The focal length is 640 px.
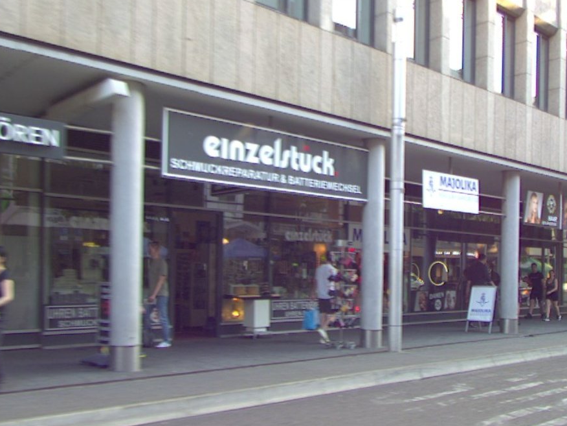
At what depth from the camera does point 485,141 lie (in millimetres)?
14078

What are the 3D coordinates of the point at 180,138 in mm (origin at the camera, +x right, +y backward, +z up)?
(-1484, -9492, 1029)

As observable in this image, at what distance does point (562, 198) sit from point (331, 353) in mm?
9666

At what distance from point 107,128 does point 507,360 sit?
7.34 meters

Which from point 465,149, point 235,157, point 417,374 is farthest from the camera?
point 465,149

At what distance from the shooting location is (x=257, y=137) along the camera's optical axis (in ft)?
34.0

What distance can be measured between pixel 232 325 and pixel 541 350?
20.4 ft

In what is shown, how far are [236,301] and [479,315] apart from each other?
606 centimetres

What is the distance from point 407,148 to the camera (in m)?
13.5

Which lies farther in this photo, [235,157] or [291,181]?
[291,181]

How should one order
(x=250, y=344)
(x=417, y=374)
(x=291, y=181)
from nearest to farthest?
(x=417, y=374) → (x=291, y=181) → (x=250, y=344)

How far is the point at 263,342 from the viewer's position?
12527mm

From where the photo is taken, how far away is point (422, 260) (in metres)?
28.0

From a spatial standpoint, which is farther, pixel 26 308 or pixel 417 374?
pixel 26 308

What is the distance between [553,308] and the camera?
19.8 m

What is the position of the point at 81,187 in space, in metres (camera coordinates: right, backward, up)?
(-4.41, -14.25, 0.52)

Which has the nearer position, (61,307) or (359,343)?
(61,307)

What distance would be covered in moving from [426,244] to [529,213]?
24.7 feet

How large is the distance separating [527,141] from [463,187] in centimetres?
236

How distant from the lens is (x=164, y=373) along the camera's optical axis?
8.48 meters

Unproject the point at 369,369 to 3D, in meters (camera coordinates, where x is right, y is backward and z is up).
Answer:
(1.16, -8.53, -2.03)

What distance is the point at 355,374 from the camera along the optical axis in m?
8.34

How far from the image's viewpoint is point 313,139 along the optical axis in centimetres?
1122
